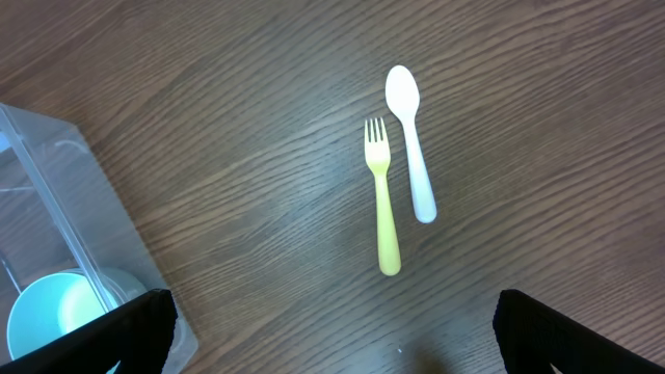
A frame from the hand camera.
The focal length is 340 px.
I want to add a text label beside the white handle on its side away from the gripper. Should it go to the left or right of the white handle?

right

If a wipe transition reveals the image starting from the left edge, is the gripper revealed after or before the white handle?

before

